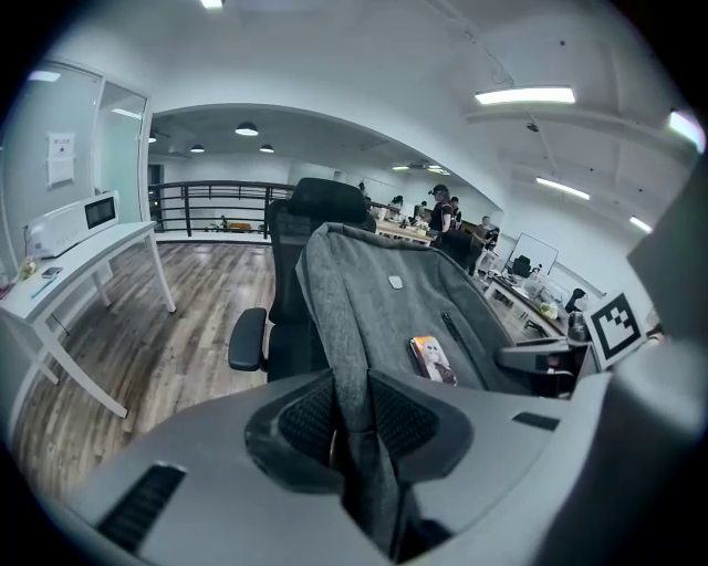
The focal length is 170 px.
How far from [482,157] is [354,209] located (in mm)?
4701

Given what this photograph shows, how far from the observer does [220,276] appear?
1688mm

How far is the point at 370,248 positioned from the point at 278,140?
672.4 centimetres

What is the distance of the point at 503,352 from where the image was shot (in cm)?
16.3

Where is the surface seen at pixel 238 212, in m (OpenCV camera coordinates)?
(-2.464, -1.564, 2.982)

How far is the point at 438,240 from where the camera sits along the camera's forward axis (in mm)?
1740

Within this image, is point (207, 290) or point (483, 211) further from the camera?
point (483, 211)

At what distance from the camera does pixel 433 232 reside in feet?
7.484

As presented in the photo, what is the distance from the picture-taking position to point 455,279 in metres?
0.241

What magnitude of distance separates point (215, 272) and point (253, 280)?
562 millimetres

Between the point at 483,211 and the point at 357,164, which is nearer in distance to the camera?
the point at 483,211

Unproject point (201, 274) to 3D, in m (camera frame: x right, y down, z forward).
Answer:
(-1.857, -0.138, 1.625)

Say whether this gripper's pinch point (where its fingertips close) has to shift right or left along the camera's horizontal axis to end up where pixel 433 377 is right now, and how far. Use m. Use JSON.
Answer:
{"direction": "right", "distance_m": 0.071}

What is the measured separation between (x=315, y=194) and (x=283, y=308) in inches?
21.82

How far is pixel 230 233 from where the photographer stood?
2.742 metres

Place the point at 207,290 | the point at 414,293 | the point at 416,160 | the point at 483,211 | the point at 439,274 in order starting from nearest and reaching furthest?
the point at 414,293, the point at 439,274, the point at 207,290, the point at 483,211, the point at 416,160

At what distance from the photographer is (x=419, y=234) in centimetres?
218.7

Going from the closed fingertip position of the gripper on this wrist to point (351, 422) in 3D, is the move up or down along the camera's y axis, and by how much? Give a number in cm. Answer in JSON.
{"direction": "down", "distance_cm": 3.7}

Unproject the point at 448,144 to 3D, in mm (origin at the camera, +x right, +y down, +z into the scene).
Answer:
(1946, -2934, 2561)

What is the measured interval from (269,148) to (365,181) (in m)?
3.637

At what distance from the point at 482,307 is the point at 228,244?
131.73 inches

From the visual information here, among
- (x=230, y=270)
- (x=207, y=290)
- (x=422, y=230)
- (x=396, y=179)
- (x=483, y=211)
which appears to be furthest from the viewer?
(x=396, y=179)

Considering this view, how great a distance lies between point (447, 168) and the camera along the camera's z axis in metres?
2.848

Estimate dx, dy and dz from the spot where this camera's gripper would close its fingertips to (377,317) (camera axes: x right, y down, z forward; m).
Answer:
(0.016, -0.021, 0.056)

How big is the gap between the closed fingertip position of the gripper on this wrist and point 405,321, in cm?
8.9

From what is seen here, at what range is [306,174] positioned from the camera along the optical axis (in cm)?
542.0

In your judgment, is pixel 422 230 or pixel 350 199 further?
pixel 422 230
